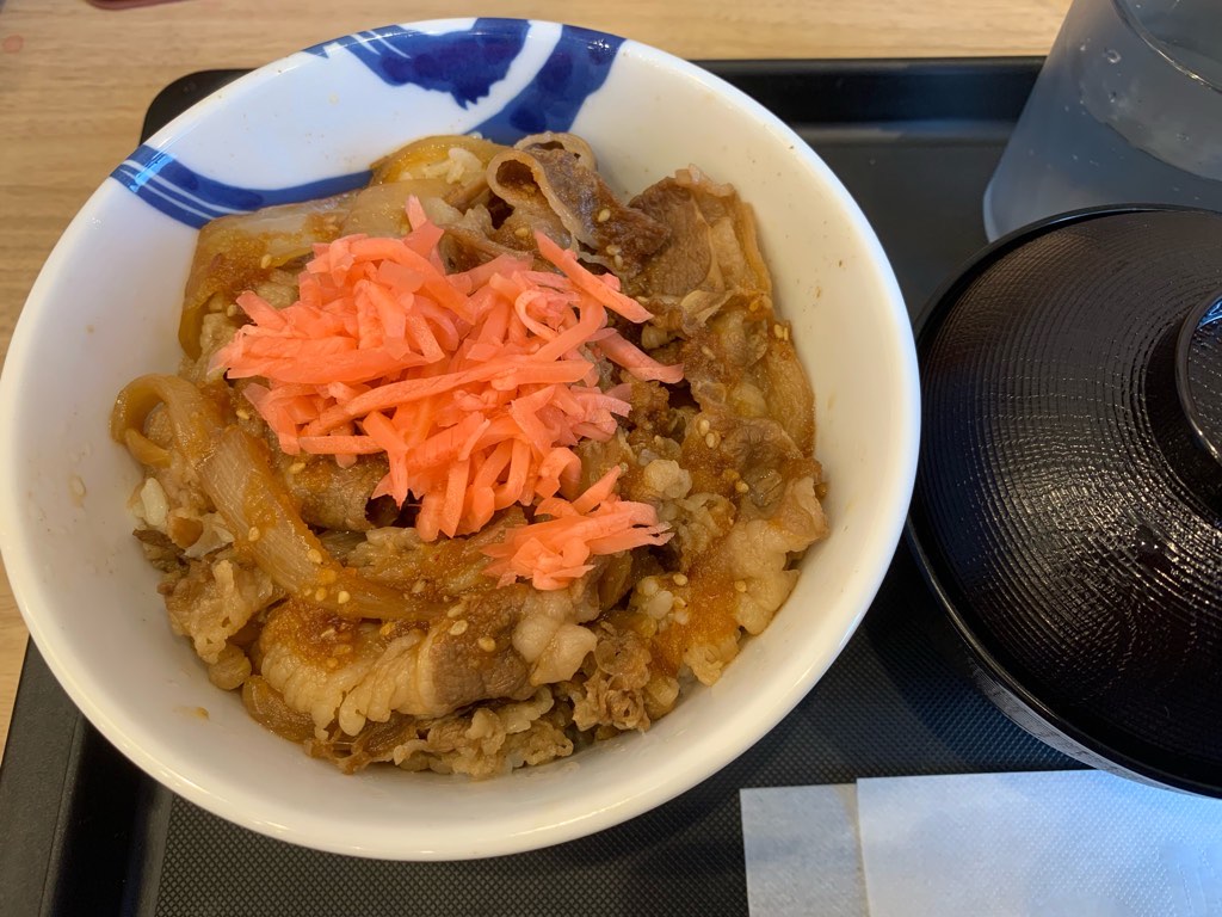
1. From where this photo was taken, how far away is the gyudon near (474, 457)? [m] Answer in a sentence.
The camera is separated from the gyudon near (474, 457) by 0.191 m.
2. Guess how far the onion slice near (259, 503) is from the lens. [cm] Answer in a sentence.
The camera is separated from the onion slice near (259, 503) by 19.6 cm.
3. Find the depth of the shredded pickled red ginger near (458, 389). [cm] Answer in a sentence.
The camera is separated from the shredded pickled red ginger near (458, 389) by 19.2 cm.
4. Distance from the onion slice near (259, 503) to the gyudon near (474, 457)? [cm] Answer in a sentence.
The real-world distance between the gyudon near (474, 457) and the onion slice near (259, 503) is approximately 4.0 cm.
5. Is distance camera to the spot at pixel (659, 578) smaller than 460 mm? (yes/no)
yes
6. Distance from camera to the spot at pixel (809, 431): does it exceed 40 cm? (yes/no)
no
